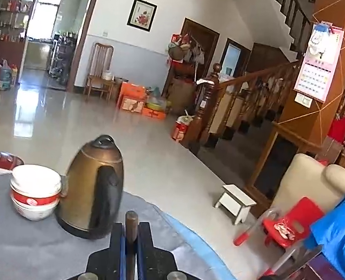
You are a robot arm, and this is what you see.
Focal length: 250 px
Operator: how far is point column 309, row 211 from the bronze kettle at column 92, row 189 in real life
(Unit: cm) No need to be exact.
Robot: 167cm
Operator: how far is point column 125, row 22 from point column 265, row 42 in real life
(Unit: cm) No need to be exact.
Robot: 329cm
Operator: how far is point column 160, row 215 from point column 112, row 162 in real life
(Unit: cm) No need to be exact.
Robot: 30cm
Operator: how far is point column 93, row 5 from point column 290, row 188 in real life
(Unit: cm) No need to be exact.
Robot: 414cm
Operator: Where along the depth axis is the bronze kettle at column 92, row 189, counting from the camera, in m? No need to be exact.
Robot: 0.50m
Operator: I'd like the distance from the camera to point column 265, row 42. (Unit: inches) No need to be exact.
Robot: 214in
